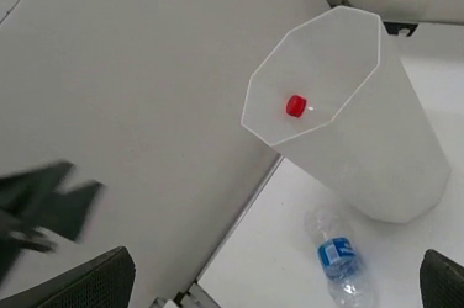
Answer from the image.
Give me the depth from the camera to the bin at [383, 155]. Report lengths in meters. 0.625 meters
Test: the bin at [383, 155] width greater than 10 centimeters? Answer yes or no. Yes
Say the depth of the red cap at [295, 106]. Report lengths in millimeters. 726 millimeters
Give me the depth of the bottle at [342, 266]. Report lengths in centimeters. 75.4 centimeters
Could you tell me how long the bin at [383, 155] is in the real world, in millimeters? 325 millimeters
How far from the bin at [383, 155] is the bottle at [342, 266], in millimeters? 210 millimeters
